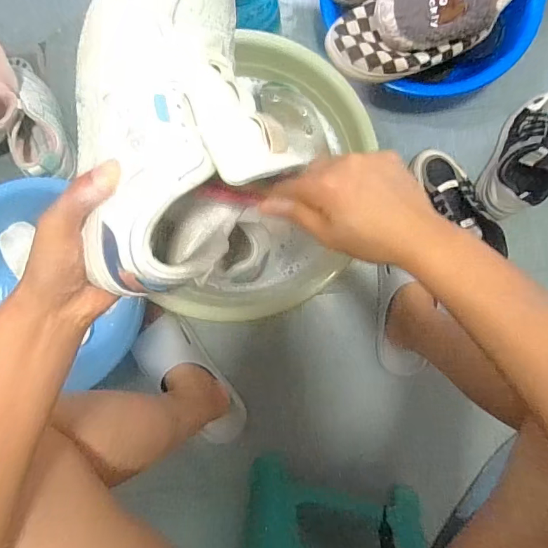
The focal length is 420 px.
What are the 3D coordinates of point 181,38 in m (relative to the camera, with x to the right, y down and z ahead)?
(-0.059, -0.150, 0.253)

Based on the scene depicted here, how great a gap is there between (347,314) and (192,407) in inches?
11.34

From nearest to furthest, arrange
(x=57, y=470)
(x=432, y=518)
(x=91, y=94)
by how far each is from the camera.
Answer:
(x=91, y=94) → (x=57, y=470) → (x=432, y=518)

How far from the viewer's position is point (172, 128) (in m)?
0.240

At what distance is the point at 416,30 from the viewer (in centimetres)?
54.1

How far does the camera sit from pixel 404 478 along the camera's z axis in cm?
70.5

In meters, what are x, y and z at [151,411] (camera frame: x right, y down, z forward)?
(-0.139, 0.153, 0.496)

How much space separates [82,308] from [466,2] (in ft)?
1.962

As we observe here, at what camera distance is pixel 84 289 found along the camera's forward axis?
29.5cm

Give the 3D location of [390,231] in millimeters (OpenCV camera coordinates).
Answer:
(81, -30, 286)

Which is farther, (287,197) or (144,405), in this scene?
(144,405)

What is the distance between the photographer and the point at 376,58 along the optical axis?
1.883 feet

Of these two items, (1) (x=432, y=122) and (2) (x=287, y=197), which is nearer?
(2) (x=287, y=197)

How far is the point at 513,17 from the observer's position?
60.5 cm

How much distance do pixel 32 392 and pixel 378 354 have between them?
542 mm

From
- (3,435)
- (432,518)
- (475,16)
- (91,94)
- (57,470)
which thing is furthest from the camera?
(432,518)

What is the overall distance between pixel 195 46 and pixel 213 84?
0.091 feet

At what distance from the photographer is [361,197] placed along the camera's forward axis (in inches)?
11.31

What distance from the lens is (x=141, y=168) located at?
249 millimetres

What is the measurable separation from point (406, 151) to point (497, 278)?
50.0 centimetres

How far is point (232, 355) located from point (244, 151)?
537 millimetres

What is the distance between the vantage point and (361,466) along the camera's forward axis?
2.358 feet

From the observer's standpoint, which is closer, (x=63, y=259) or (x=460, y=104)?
(x=63, y=259)
